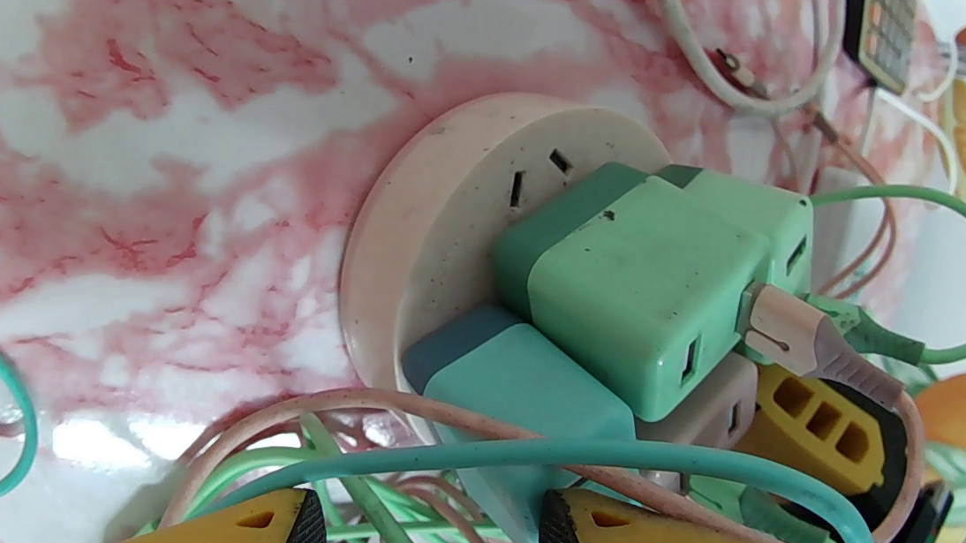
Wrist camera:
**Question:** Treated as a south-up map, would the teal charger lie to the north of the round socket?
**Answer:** yes

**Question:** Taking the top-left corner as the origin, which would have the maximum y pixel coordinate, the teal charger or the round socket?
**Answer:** the teal charger

